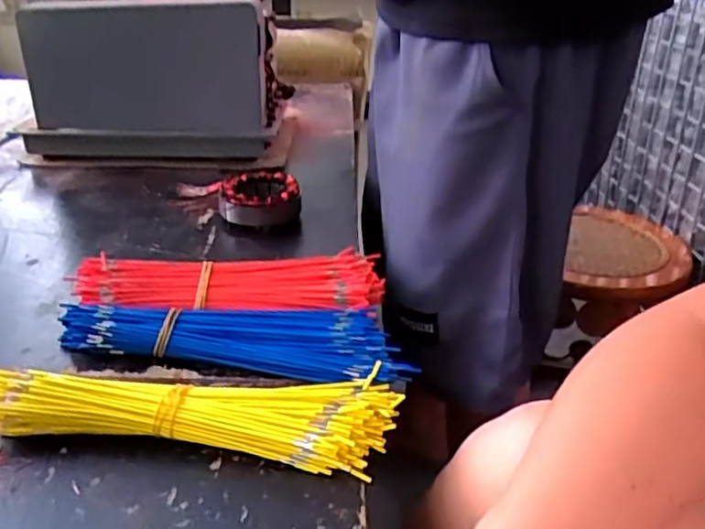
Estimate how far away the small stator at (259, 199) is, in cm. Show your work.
Endpoints: (218, 199), (301, 199)
True span ≈ 9.2 cm
Span in pixels = 301 - 218 = 83 px
Focal length ≈ 650 px
Distance from the camera = focal length * true span / span in pixels = 650 * 9.2 / 83 = 72.0 cm
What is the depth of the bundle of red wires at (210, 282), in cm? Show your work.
Endpoints: (73, 278), (381, 278)
True span ≈ 26.3 cm
Span in pixels = 381 - 73 = 308 px
Distance from the camera = focal length * true span / span in pixels = 650 * 26.3 / 308 = 55.5 cm
